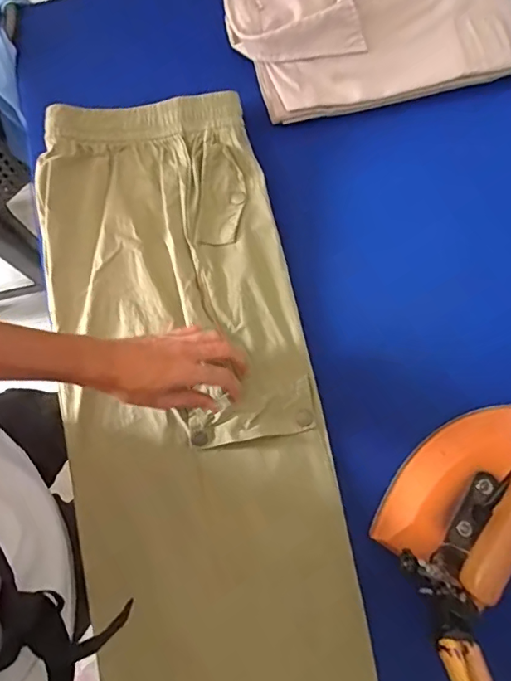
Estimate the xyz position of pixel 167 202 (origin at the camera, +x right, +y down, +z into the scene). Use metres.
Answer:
(-0.105, -0.165, 0.597)

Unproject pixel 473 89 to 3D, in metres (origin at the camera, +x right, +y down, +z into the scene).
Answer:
(0.276, -0.320, 0.649)

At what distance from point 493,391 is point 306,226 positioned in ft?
1.061

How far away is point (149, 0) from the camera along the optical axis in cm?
64.1

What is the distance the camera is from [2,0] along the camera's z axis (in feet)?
2.127

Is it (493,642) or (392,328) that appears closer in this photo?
(493,642)

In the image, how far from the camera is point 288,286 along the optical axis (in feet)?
1.913

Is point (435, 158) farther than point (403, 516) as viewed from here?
Yes

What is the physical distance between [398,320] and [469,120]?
0.273 meters

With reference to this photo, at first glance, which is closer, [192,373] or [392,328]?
[192,373]

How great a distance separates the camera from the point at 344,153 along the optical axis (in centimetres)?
67.9

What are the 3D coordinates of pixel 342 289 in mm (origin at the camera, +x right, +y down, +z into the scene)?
(121, -74, 727)

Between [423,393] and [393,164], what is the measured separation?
30.9 cm

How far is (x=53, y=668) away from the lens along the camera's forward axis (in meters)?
0.398

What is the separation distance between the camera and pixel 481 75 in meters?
0.630

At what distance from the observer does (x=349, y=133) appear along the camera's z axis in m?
0.670

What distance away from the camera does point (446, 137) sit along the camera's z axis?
666mm

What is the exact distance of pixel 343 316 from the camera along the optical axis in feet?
2.391

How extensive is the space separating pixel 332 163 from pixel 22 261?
73.1cm

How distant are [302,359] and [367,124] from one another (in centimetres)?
33.3

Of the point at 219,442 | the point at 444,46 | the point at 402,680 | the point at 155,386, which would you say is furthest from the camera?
the point at 402,680

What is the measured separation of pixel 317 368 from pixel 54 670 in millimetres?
463

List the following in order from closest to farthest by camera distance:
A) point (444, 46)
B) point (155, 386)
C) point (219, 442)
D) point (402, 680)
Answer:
point (155, 386) → point (219, 442) → point (444, 46) → point (402, 680)
